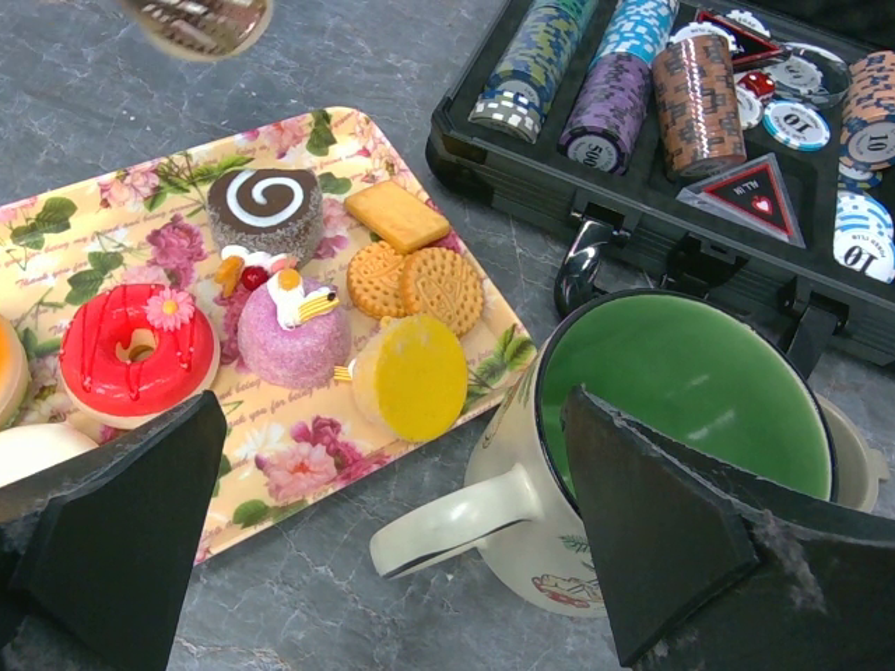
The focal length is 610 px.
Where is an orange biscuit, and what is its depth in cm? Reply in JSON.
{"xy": [439, 278], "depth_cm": 30.8}
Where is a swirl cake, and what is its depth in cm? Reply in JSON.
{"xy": [263, 201], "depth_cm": 30.4}
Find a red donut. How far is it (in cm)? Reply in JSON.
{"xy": [140, 362], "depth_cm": 26.1}
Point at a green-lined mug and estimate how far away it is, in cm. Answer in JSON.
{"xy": [662, 355], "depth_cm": 24.2}
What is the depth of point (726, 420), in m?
0.234
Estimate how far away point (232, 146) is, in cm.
35.3
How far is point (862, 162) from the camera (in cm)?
36.8
